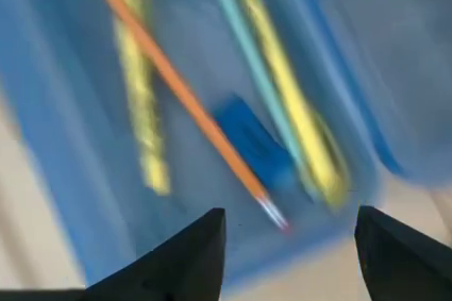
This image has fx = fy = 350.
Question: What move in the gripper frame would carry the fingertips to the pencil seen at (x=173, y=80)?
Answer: Left: 0.056 m, up: 0.032 m and forward: 0.094 m.

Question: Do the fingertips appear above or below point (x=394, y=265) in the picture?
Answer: Above.

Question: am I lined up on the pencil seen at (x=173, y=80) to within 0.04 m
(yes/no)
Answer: No.

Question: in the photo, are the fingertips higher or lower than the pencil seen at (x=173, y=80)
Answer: Lower.

